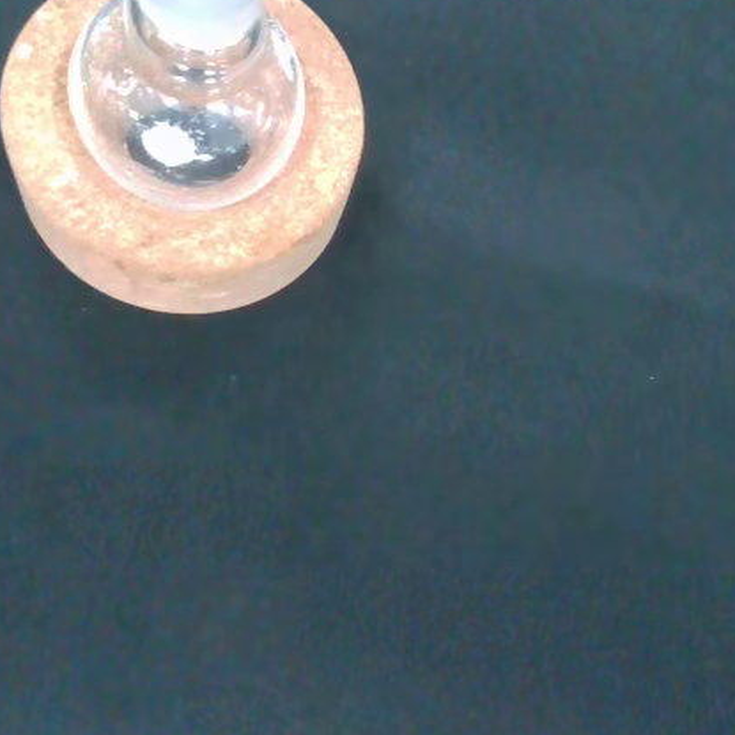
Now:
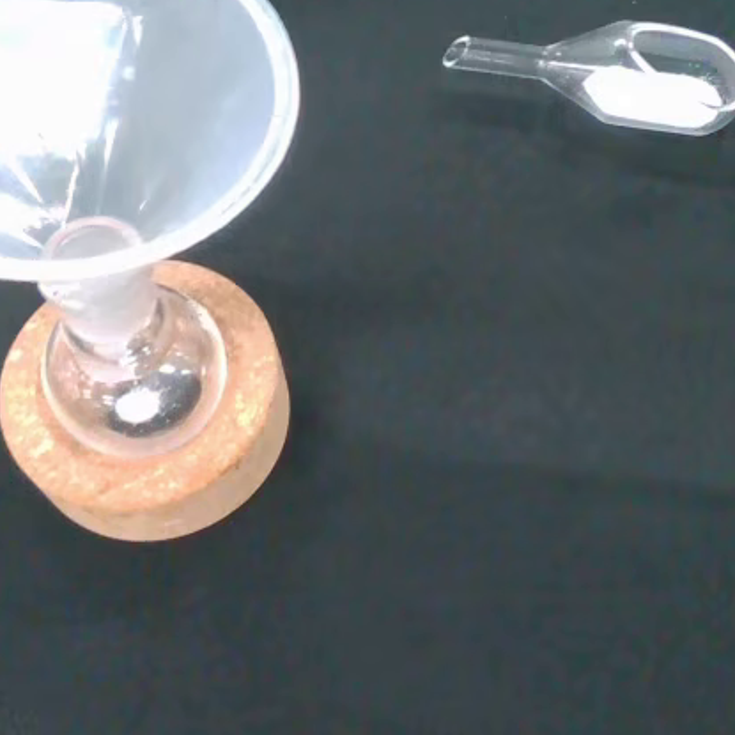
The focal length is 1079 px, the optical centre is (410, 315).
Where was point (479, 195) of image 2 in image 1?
out of view
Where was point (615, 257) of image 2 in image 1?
[725, 58]
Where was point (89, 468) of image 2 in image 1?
[125, 213]
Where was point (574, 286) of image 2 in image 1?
[679, 84]
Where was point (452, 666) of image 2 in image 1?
[524, 496]
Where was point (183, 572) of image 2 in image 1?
[216, 356]
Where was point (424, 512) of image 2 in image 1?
[500, 321]
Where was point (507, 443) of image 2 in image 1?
[595, 255]
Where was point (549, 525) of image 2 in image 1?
[637, 352]
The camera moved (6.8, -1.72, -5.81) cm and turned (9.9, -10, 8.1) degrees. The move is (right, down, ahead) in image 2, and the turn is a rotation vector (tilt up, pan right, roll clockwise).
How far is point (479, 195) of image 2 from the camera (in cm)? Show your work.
Same point in image 1: out of view, so can't triangulate
Depth ≈ 37.0 cm
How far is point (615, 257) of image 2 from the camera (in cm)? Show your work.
Same point in image 1: (725, 58)
Lens distortion: small
Without the rotation = (725, 58) rotated by (-9.9, 10, -8.1) degrees = (900, 182)
Shift in x = 900 - 615 = 285 px
Pixels from centre = 900 - 410 = 490 px
Depth = (focal length × move right - pixels from centre × move ahead) / shift = (1079 × 6.8 - 490 × (-5.81)) / 285 = (7337.2 - (-2846.9)) / 285 = 10184.1 / 285 = 35.7 cm
